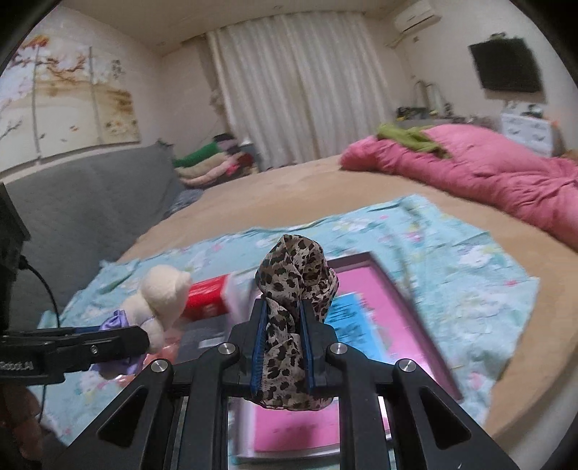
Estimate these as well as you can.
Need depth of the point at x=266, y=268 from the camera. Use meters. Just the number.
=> 0.120
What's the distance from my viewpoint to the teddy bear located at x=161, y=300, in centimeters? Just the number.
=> 12.5
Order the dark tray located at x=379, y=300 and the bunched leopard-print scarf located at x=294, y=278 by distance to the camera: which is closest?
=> bunched leopard-print scarf
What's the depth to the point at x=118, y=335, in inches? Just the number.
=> 3.7
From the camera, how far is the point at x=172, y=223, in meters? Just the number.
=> 1.064
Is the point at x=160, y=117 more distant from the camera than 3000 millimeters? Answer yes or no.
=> No
